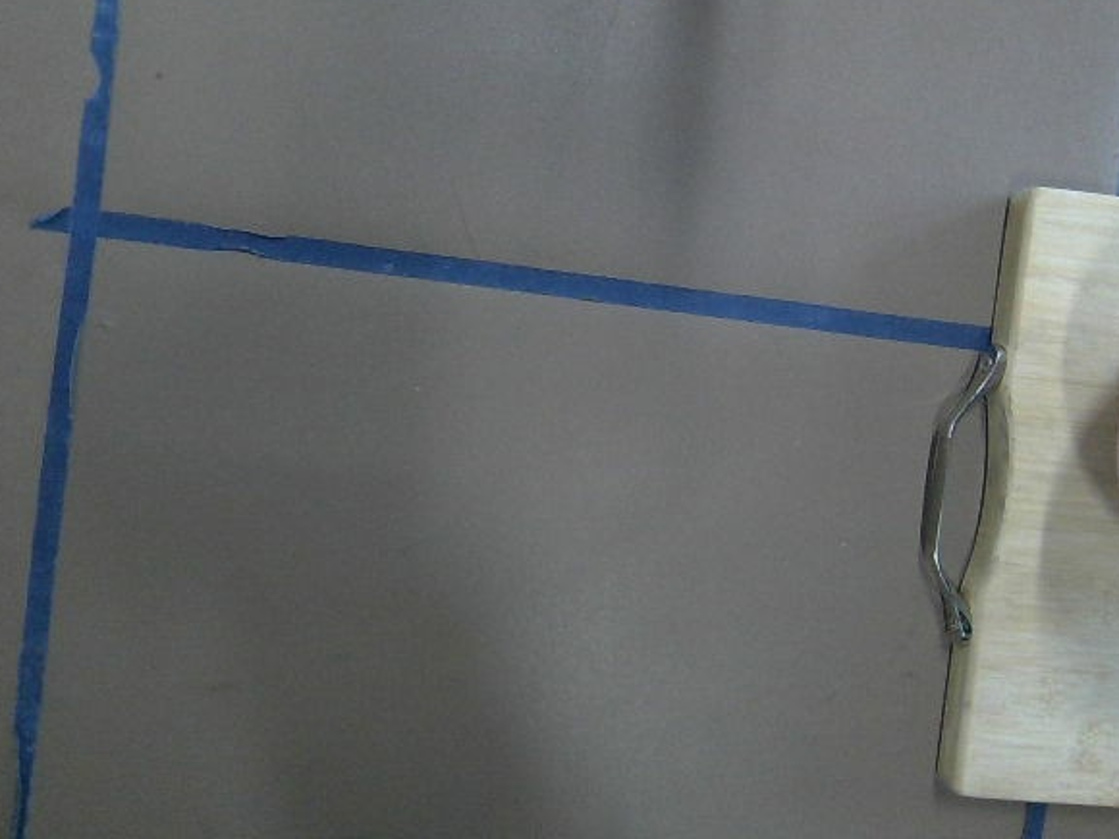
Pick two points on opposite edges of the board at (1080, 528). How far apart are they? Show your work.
Real span ~ 23.6 cm
Endpoints: (1062, 800), (1102, 198)
Span in the image = sqrt((1102 - 1062)**2 + (800 - 198)**2) = 603 px
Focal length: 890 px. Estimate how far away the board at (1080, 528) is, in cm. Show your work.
Depth = focal length * real span / span in the image = 890 * 23.6 / 603 = 34.8 cm
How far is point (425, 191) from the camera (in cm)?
33.9
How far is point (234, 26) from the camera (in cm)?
33.3
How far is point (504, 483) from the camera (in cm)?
34.6
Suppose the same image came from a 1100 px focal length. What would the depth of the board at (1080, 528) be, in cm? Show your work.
Depth = focal length * real span / span in the image = 1100 * 23.6 / 603 = 43.1 cm
